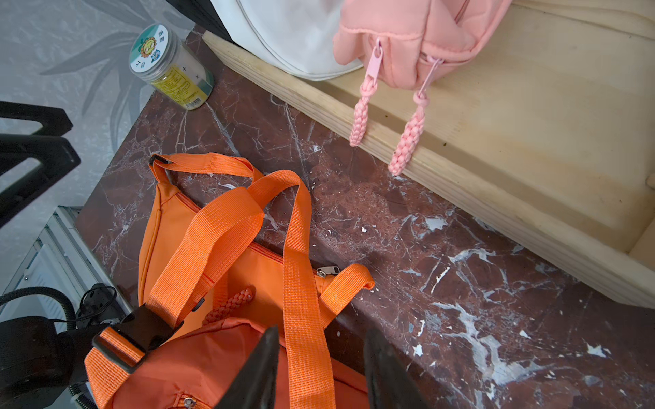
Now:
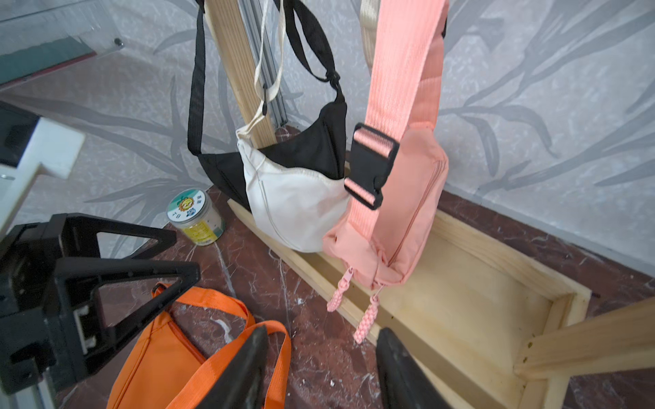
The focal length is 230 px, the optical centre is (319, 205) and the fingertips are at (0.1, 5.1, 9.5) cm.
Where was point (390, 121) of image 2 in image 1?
out of view
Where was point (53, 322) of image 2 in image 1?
out of view
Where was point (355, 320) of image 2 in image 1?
[390, 148]
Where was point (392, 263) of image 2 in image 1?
[457, 21]
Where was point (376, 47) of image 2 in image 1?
out of view
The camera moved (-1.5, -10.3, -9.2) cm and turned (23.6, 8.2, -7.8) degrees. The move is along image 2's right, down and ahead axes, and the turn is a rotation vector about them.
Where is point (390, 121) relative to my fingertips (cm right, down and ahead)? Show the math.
Same point in image 1: out of view, so can't triangulate
Depth by eye ≈ 17.9 cm
Right of the camera ≈ 5.5 cm
Down from the camera ≈ -6.2 cm
Offset = (right, down, depth) − fingertips = (5.5, -6.2, 17.9) − (0.1, 5.1, 9.5) = (5.4, -11.3, 8.4) cm
Between the fingers? no
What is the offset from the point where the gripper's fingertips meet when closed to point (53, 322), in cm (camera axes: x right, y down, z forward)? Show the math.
Same point in image 1: out of view, so can't triangulate
Depth by eye ≈ 12.0 cm
Right of the camera ≈ -13.9 cm
Down from the camera ≈ 5.7 cm
Offset = (right, down, depth) − fingertips = (-13.9, 5.7, 12.0) − (0.1, 5.1, 9.5) = (-14.0, 0.6, 2.5) cm
Between the fingers? no
